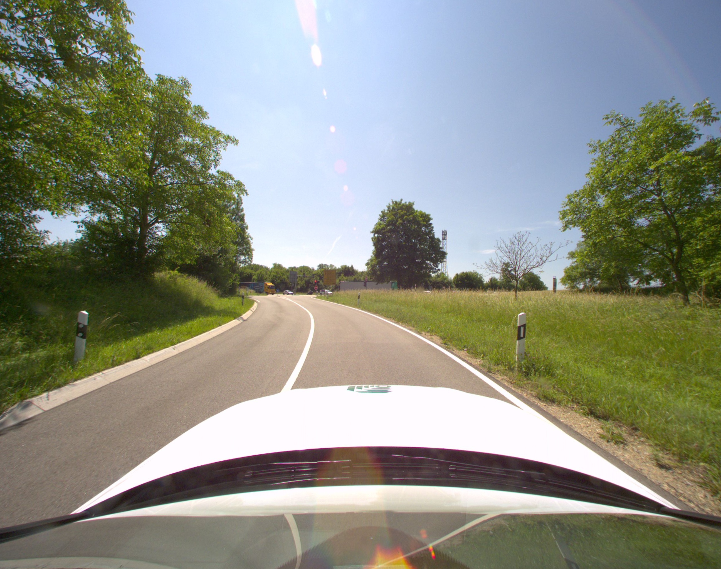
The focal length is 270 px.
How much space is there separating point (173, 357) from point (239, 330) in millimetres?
3482

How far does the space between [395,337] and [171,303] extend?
1217 cm

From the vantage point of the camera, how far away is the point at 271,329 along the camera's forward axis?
32.2 ft

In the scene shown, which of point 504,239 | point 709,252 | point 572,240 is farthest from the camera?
point 504,239

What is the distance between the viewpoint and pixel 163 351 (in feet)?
20.6

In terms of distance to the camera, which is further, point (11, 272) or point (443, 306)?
point (443, 306)

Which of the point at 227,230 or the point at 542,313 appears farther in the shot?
the point at 227,230

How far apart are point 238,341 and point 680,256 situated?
1904 centimetres

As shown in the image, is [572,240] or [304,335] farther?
[572,240]

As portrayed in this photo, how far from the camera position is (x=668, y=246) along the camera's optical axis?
11.6m

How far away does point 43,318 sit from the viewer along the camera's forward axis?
6982mm

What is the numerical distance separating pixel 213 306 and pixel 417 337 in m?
15.9

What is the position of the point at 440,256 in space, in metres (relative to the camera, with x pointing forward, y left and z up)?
(41.88, -11.63, 3.98)

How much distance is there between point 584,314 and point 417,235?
3191cm

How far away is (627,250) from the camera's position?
1156cm

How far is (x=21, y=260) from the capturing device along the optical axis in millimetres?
7484

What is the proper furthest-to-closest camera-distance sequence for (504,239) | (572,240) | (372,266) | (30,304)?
(372,266), (504,239), (572,240), (30,304)

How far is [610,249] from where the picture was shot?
12.1m

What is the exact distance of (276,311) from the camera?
53.4 ft

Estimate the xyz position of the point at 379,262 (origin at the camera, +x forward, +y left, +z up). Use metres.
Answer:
(38.20, -1.97, 2.81)

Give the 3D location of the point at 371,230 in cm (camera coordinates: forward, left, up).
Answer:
(4047, -95, 774)

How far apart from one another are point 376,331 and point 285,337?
2.82m

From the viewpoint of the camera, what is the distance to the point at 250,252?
150 feet
